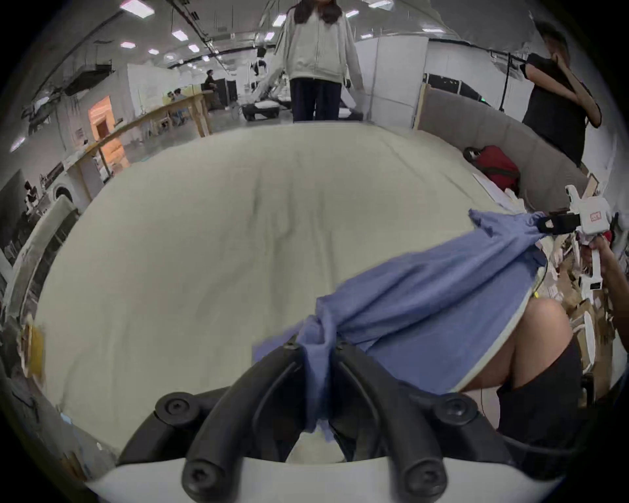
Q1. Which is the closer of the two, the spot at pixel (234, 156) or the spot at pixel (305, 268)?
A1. spot at pixel (305, 268)

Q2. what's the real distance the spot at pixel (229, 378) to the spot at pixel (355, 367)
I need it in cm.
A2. 13.5

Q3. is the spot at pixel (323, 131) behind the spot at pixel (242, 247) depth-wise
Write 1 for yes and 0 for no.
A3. 1

